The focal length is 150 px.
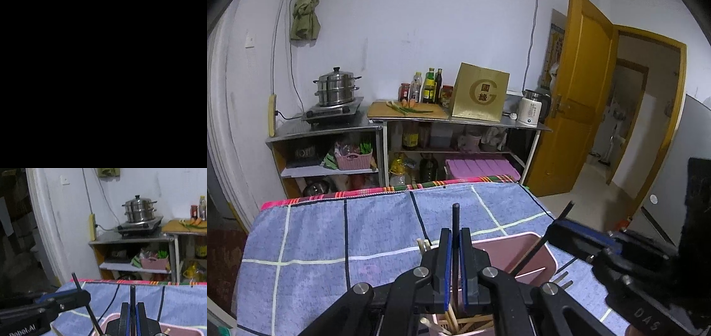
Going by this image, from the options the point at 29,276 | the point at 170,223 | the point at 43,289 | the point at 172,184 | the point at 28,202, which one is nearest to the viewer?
the point at 170,223

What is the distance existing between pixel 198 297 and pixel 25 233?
3288mm

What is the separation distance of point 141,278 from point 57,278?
2.719 ft

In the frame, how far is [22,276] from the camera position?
304.2 centimetres

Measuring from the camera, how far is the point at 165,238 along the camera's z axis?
98.1 centimetres

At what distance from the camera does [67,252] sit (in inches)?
48.03

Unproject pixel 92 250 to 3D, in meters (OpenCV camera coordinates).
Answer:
(-0.101, -0.015, 1.423)

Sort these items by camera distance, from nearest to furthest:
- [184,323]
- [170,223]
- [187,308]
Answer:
1. [184,323]
2. [187,308]
3. [170,223]

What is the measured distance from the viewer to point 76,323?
0.419m

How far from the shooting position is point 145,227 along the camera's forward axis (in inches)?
42.75

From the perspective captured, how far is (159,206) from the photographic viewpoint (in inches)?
54.38

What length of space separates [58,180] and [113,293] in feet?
3.334

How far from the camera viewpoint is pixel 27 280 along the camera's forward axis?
2.778 meters

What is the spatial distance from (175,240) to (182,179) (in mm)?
648

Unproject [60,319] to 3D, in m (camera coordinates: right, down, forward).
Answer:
(-0.147, 0.211, 0.454)

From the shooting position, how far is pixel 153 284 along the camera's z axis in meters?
0.476

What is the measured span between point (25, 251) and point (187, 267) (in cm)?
337.8

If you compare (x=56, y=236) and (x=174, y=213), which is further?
(x=174, y=213)

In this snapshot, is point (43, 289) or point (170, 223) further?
point (43, 289)

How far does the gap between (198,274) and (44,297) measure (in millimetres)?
1414

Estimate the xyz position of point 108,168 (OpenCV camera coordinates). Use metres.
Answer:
(0.021, -0.852, 1.413)

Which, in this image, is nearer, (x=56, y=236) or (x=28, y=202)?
(x=56, y=236)

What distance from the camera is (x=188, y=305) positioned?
35.4cm
